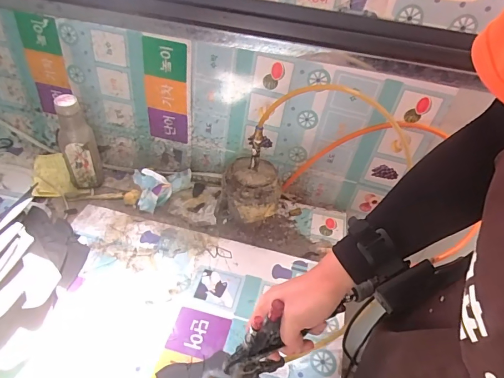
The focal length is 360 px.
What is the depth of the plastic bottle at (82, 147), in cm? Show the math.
Opposite edges: (63, 94), (89, 188)
Physical span ≈ 19.5 cm
Apparent span = √((89 − 63)² + (188 − 94)²) = 98 px
Distance from the camera = focal length × physical span / apparent span = 360 × 19.5 / 98 = 71.6 cm
